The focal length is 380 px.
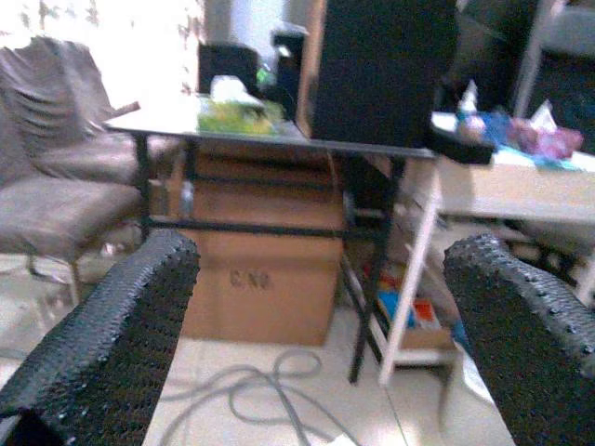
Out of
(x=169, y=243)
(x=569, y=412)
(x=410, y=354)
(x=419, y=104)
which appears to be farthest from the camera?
(x=410, y=354)

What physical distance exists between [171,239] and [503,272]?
2.86 inches

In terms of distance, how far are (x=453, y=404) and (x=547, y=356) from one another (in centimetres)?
99.8

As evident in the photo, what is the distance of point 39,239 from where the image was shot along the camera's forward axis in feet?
2.903

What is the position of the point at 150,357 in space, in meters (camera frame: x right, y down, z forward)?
(-0.028, 0.027, 0.072)

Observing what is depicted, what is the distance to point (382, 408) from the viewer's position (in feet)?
3.285

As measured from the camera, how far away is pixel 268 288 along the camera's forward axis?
3.587 feet

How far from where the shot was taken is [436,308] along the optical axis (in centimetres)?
118.6

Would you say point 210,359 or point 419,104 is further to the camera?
point 210,359

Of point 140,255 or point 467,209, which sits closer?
point 140,255

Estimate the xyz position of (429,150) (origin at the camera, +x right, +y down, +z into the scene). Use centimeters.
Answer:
(30.8, -15.8, 87.5)

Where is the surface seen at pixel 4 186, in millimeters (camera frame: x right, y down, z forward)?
(-849, -92, 1086)

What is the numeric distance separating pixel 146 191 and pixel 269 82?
1.448ft

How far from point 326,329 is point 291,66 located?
0.772 meters

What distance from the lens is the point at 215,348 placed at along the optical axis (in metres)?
1.134

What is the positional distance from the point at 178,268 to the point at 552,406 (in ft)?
0.251

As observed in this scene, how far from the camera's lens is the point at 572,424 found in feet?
0.205

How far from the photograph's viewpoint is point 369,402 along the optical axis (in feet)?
3.322

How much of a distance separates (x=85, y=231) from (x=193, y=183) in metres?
0.290

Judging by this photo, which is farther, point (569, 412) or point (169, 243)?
point (169, 243)

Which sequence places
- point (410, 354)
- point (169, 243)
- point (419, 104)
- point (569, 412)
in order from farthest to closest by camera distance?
point (410, 354) → point (419, 104) → point (169, 243) → point (569, 412)

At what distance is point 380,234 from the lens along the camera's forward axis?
915mm

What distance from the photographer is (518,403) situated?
0.243ft
